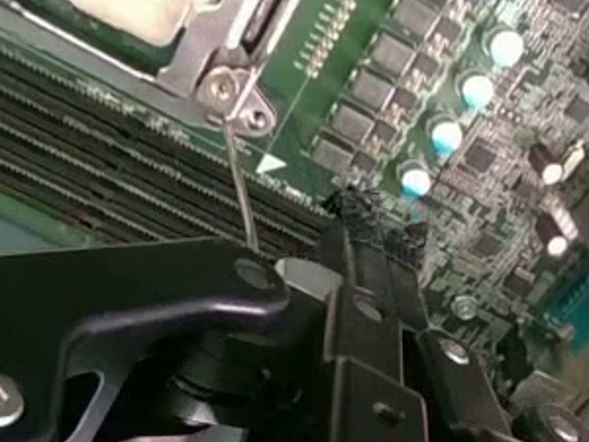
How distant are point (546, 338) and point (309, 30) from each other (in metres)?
0.118

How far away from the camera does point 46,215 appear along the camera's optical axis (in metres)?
0.227

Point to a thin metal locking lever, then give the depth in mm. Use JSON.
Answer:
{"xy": [238, 181], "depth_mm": 215}

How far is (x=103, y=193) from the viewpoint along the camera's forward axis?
22.3 cm

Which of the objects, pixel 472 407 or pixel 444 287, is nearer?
pixel 472 407

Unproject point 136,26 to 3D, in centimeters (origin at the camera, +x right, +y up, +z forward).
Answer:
(-3.9, 4.7, 19.7)

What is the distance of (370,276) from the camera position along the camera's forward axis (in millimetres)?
137

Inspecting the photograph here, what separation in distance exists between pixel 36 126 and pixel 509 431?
158 millimetres

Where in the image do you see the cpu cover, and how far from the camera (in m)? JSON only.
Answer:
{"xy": [256, 6], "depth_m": 0.196}

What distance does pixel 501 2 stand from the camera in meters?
0.198

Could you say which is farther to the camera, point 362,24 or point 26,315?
point 362,24

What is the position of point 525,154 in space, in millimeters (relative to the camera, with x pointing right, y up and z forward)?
(63, 18, 215)

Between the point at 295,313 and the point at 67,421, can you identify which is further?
the point at 295,313

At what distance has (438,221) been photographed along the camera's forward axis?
22.4cm

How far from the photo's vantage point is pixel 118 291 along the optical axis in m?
0.095

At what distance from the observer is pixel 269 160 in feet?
0.717

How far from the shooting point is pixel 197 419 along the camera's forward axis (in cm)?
10.8

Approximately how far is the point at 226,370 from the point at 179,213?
12.3 centimetres
